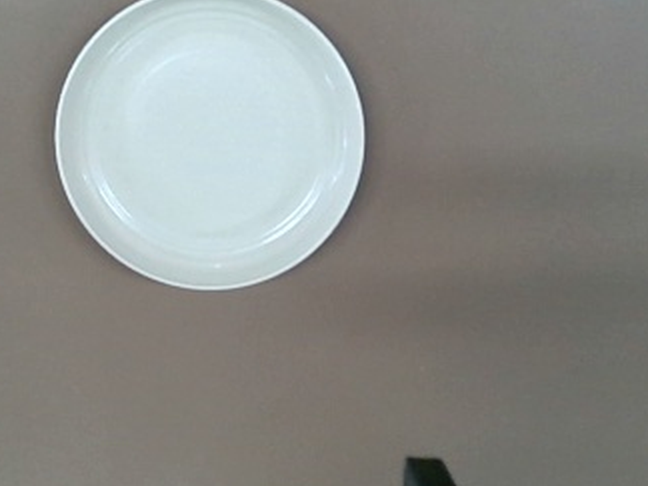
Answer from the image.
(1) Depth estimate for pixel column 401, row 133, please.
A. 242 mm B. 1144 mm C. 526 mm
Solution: C.
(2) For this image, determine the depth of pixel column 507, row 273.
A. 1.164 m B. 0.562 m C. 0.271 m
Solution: B.
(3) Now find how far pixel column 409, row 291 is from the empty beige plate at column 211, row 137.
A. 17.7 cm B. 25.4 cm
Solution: A.
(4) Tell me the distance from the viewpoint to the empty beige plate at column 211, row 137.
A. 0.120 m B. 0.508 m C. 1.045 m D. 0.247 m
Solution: B.
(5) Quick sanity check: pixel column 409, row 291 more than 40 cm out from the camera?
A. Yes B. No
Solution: A.
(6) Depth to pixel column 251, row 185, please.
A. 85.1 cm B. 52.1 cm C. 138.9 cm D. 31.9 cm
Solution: B.
